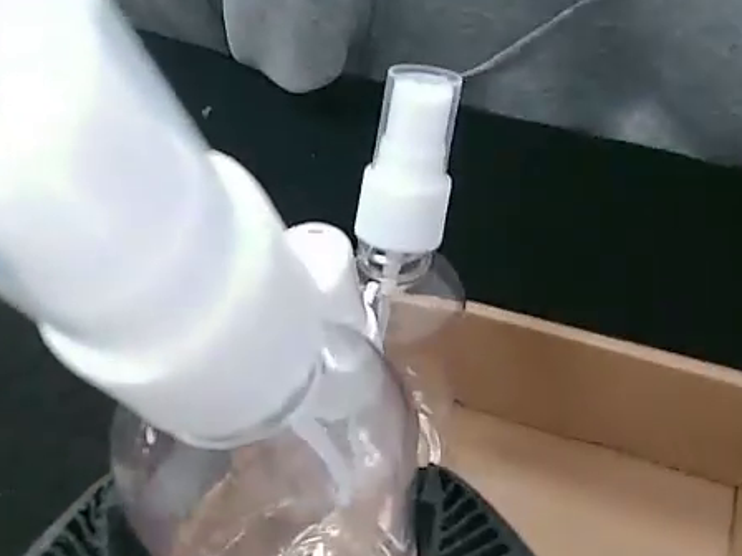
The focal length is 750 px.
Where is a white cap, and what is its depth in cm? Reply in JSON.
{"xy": [404, 189], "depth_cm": 19.3}
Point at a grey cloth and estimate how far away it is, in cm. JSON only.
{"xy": [722, 76], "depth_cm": 32.0}
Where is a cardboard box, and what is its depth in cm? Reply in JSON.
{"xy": [651, 470], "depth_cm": 26.7}
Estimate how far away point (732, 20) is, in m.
0.302
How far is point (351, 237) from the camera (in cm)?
35.4
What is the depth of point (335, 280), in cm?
15.7
